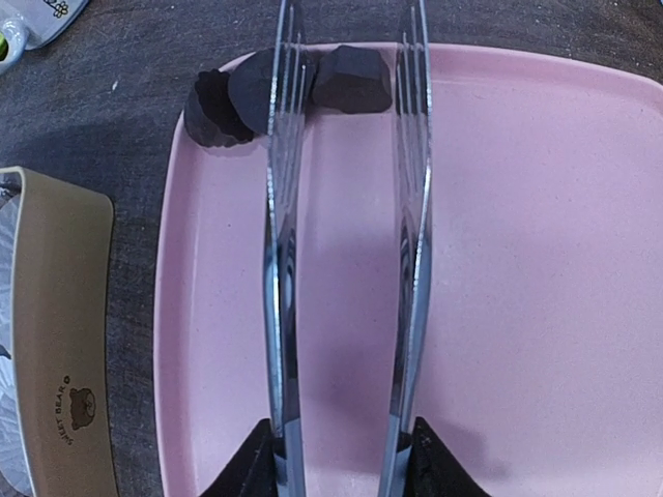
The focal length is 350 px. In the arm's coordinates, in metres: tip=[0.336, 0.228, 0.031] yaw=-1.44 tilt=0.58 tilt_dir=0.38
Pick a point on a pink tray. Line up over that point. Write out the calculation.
Pink tray: at (542, 383)
Where the gripper would land: (350, 414)
Gap right in the image ≈ 0.068 m
Gap up in the image ≈ 0.007 m
Image right, in the arm's axes = (cos(yaw), sin(yaw)) = (cos(-1.44), sin(-1.44)) = (0.130, -0.991)
Image up, in the arm's axes = (-sin(yaw), cos(yaw)) = (0.991, 0.130)
Move = gap right × image right + gap up × image up = 0.068 × (0.130, -0.991) + 0.007 × (0.991, 0.130) = (0.016, -0.066) m
New position = tip + move = (0.336, 0.228) + (0.016, -0.066) = (0.352, 0.162) m
Length of the move = √(0.016² + (-0.066)²) = 0.068 m
Lined up before moving (within 0.02 m)? 0.068 ≥ 0.02, so no
